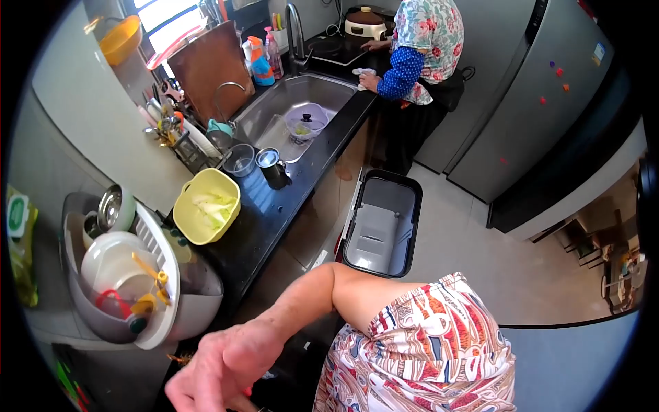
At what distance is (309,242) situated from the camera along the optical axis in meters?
1.225

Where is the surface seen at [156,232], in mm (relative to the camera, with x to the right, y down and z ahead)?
(-363, 56, 328)

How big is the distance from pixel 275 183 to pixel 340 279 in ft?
1.545

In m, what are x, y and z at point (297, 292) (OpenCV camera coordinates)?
(-0.042, 0.108, 0.248)

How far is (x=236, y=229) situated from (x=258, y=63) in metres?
0.719

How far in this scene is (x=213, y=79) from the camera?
60.6 centimetres

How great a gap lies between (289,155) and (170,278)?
2.431ft

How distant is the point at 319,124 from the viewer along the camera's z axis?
978 millimetres

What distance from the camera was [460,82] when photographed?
0.603 m

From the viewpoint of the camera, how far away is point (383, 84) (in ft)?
2.186

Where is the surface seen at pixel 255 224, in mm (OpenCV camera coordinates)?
(-221, 56, 591)

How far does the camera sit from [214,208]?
23.11 inches

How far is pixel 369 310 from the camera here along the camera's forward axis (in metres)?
0.224

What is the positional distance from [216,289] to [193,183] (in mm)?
334

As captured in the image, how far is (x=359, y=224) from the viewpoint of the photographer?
861mm

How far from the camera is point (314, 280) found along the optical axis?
27.7cm
